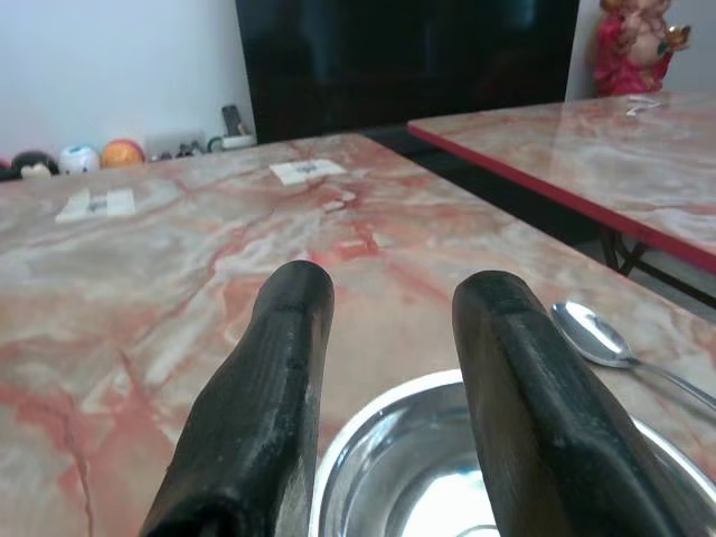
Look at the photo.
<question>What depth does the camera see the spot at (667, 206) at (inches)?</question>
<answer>about 18.8 inches</answer>
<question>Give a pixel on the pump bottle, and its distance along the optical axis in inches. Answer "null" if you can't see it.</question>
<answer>null</answer>
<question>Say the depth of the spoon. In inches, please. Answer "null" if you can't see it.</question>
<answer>about 11.3 inches</answer>
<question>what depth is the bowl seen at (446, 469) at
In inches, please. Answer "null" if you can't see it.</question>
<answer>about 8.1 inches</answer>
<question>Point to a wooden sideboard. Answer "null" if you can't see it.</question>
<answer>null</answer>
